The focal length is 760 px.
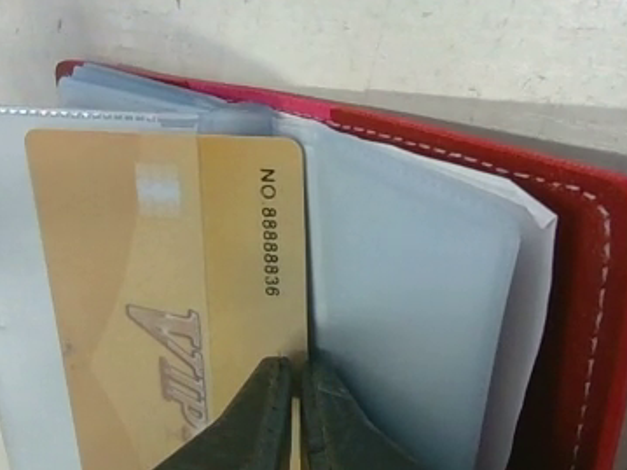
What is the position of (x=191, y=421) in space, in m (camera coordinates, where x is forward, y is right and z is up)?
(0.160, -0.026, -0.040)

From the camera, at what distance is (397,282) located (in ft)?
0.387

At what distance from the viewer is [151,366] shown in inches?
6.18

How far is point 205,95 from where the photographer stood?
0.151 metres

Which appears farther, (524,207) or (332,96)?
(332,96)

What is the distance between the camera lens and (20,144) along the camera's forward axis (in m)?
0.145

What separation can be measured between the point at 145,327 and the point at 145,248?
17 mm

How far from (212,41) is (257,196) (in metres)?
0.037

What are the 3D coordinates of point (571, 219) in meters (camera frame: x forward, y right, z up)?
(0.099, 0.034, 0.002)

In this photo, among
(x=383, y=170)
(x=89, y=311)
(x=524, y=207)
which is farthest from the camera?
(x=89, y=311)

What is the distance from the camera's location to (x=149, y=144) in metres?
0.140

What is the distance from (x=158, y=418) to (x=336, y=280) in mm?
58

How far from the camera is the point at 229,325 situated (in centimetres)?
14.8

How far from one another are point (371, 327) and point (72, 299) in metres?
0.067

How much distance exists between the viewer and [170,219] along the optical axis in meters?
0.144

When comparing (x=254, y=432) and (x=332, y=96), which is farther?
(x=332, y=96)

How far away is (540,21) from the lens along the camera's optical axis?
102 millimetres

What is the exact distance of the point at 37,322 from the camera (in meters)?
0.162

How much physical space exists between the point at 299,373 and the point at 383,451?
0.168ft

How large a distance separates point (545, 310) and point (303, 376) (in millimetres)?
56

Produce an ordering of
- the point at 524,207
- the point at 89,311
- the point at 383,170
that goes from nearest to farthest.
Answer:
the point at 524,207 → the point at 383,170 → the point at 89,311

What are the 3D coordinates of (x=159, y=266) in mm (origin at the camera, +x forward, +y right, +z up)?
(148, -30, -6)
